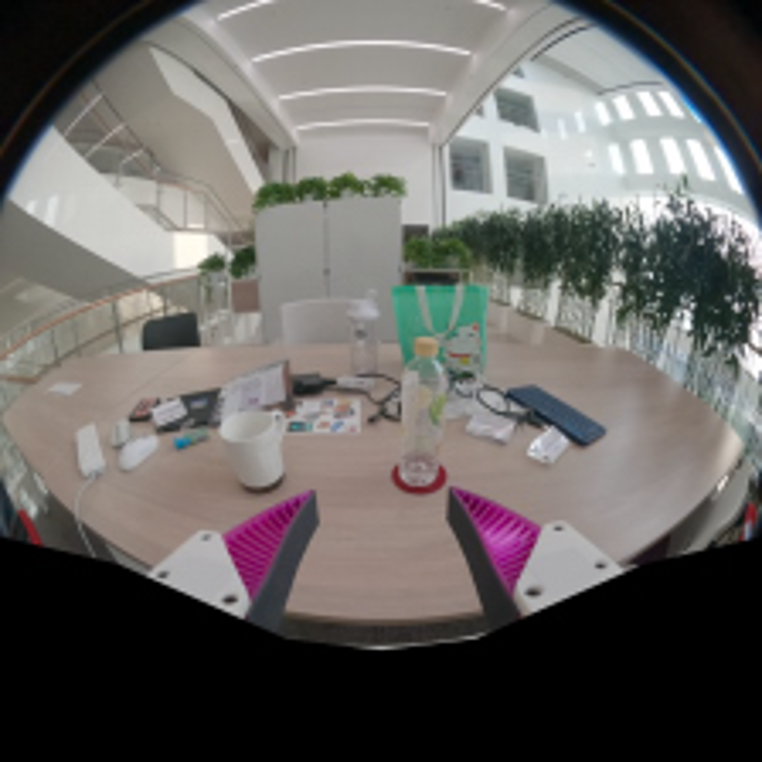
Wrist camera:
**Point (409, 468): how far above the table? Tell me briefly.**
It's 3.5 centimetres up.

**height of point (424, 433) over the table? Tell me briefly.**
It's 10.2 centimetres up.

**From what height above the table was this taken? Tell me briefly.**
It's 33.0 centimetres up.

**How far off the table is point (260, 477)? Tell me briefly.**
It's 3.5 centimetres up.

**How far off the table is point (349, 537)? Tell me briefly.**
It's 0.0 centimetres up.

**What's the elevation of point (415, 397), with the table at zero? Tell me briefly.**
It's 15.5 centimetres up.

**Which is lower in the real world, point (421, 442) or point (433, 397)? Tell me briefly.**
It's point (421, 442).

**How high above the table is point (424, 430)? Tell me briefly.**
Its height is 10.8 centimetres.

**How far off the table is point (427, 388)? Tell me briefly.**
It's 16.9 centimetres up.

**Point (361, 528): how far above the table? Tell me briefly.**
It's 0.0 centimetres up.

